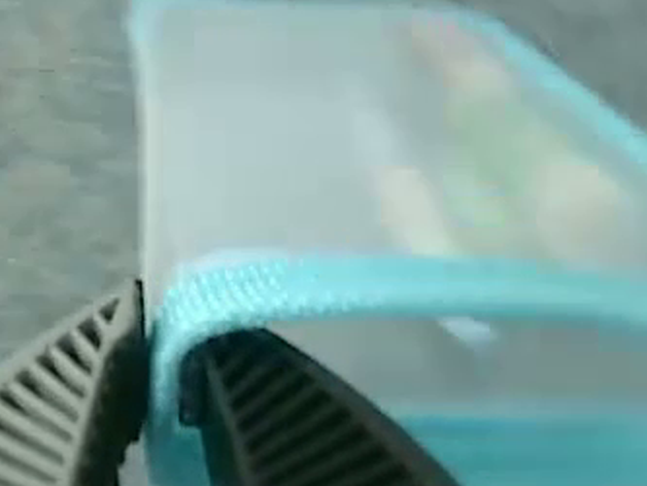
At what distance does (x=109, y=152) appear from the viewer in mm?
257

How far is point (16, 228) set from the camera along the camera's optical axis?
0.244 m

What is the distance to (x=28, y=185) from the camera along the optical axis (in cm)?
25.0

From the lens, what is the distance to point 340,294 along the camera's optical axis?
0.395 feet

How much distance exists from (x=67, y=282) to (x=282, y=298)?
135 mm

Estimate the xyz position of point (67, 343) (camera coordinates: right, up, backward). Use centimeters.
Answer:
(-3.3, -1.3, -11.2)

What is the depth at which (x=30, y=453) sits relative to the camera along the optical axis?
92mm

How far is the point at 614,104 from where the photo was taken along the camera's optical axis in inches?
10.57

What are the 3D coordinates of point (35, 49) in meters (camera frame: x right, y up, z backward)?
(-0.094, 0.063, -0.276)

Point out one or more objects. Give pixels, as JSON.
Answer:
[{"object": "pouch", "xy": [412, 166]}]

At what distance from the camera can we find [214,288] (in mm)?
117

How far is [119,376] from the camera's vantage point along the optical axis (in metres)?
0.109
